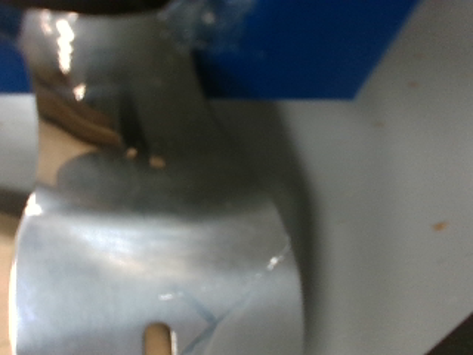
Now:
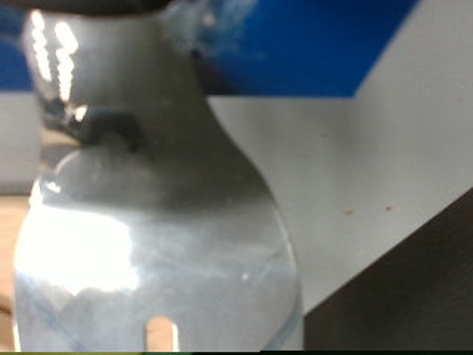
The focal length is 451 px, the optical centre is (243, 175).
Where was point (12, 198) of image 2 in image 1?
out of view
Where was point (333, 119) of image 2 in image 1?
[412, 36]
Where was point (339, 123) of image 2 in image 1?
[421, 45]
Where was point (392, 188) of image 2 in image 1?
out of view
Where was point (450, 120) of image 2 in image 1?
out of view
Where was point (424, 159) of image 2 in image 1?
out of view
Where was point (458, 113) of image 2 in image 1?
out of view
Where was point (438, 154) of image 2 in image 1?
out of view
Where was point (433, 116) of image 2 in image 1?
out of view
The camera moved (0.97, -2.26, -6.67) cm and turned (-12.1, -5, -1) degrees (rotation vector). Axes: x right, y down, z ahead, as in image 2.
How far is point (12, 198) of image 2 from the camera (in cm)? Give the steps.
Same point in image 1: out of view, so can't triangulate
Estimated depth ~ 14.6 cm
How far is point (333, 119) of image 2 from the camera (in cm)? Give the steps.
Same point in image 1: (412, 36)
Lens distortion: small
With the camera's turn undone = (412, 36) rotated by (12.1, 5, 1) degrees = (482, -82)
Disparity in y = -82 - 119 = -201 px
Pixels from centre = -82 - 175 = -257 px
Depth = (focal length * move down - pixels from centre * move ahead) / disparity = (451 * (-2.26) - (-257) * (-6.67)) / (-201) = (-1019.26 - 1714.19) / (-201) = -2733.45 / (-201) = 13.6 cm
